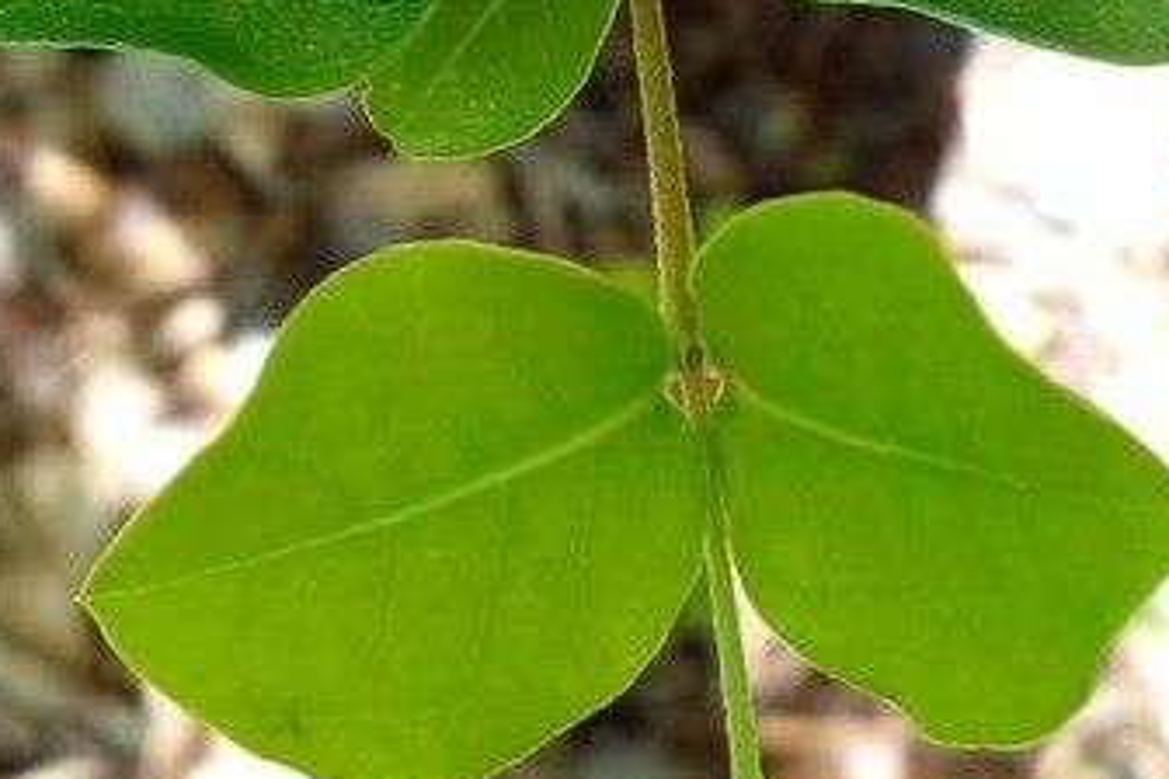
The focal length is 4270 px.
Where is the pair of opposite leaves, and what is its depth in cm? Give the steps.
Position in the image: (617, 495)
Edge pixels: (95, 568), (1160, 464)
Apparent span = sqrt((1160 - 95)^2 + (568 - 464)^2) = 1070 px
True span: about 6.8 cm
Depth = focal length * true span / apparent span = 4270 * 6.8 / 1070 = 27.1 cm
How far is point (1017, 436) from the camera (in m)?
0.261
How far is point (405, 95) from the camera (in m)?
0.286
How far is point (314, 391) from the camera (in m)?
0.269
